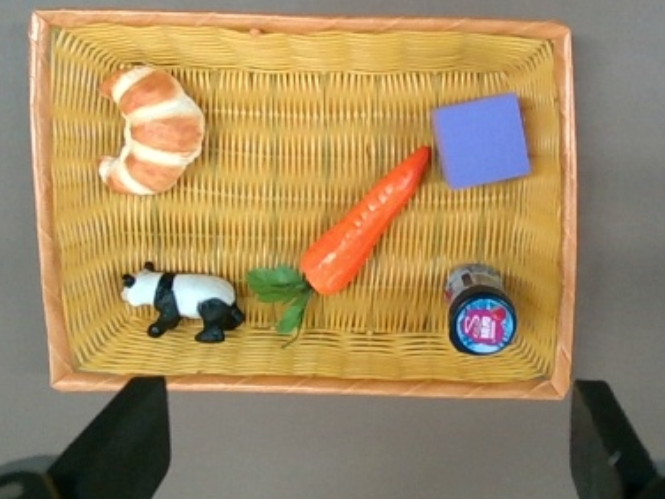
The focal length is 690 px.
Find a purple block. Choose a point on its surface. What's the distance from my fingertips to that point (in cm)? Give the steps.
Where the fingertips would meet: at (369, 420), depth ≈ 16.4 cm
Purple block: at (480, 135), depth ≈ 49.8 cm
Forward = object depth − fingertip depth = 49.8 − 16.4 = 33.4 cm
Right of the fingertips ≈ 5.9 cm
Down from the fingertips ≈ -8.1 cm
Distance = √(forward² + right² + down²) = √(33.4² + 5.9² + (-8.1)²) = 34.9 cm
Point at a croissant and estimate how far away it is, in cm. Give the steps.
Position in the image: (165, 126)
Edge pixels: (152, 69), (152, 193)
Span in the image = 193 − 69 = 124 px
True span ≈ 9.4 cm
Distance from the camera = focal length × true span ÷ span in the image = 690 × 9.4 ÷ 124 = 52.3 cm
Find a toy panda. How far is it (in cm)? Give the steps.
Position in the image: (197, 296)
Edge pixels: (122, 293), (243, 319)
Span in the image = √((243 − 122)² + (319 − 293)²) = 124 px
True span ≈ 9.7 cm
Distance from the camera = focal length × true span ÷ span in the image = 690 × 9.7 ÷ 124 = 54.0 cm
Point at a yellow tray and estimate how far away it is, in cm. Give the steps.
Position in the image: (313, 101)
Edge pixels: (36, 198), (575, 210)
Span in the image = √((575 − 36)² + (210 − 198)²) = 539 px
True span ≈ 39.6 cm
Distance from the camera = focal length × true span ÷ span in the image = 690 × 39.6 ÷ 539 = 50.7 cm
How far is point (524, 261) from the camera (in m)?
0.553
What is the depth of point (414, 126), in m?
0.562
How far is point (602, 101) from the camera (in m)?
0.567
